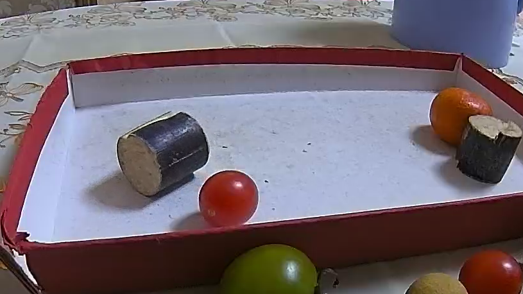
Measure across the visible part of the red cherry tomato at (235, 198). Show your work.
Real size ≈ 2.6 cm
Edge pixels: (199, 198), (258, 198)
Size in the image = 258 - 199 = 59 px
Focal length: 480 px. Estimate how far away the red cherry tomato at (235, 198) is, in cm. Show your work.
Depth = focal length * real size / size in the image = 480 * 2.6 / 59 = 21.2 cm
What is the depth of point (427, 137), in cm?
29.6
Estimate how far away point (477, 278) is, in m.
0.174
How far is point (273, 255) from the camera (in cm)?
15.9
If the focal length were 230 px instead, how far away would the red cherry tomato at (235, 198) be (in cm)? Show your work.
Depth = focal length * real size / size in the image = 230 * 2.6 / 59 = 10.1 cm
